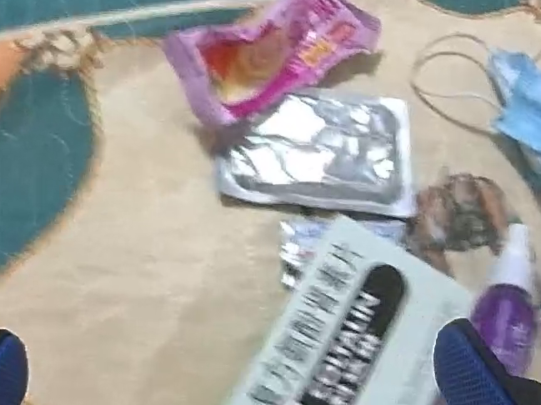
Query: Going sideways from the right border of the picture to the silver blister pack, would the path cross the purple spray bottle at [508, 306]'s horizontal position?
Result: yes
Query: Suppose a hand passes sideways just in front of the lens, blocking the pink wrapper later than the purple spray bottle at [508, 306]. From which side, right or left, did it enter?
Result: right
